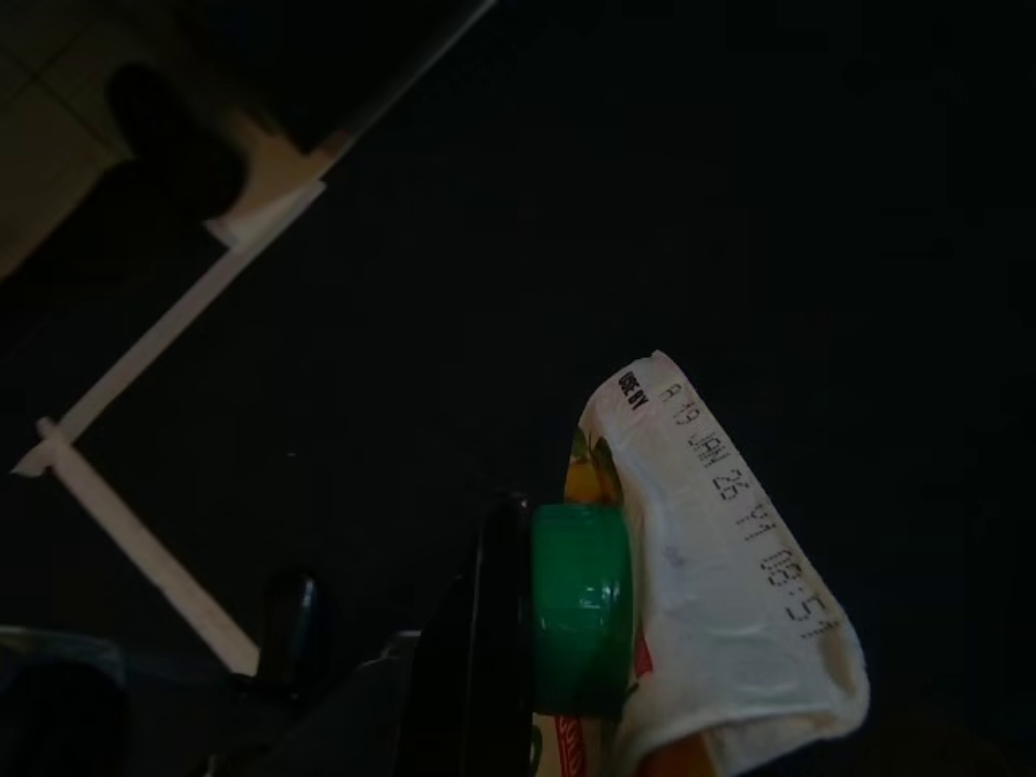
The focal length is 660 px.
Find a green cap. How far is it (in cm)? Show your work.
Position in the image: (580, 541)
Opposite edges: (581, 505), (581, 716)
Size in the image = 716 - 505 = 211 px
Real size ≈ 2.5 cm
Depth = focal length × real size / size in the image = 660 × 2.5 / 211 = 7.8 cm
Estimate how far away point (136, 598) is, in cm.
66.7
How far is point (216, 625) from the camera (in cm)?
65.4
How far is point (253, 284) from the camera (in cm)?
71.5
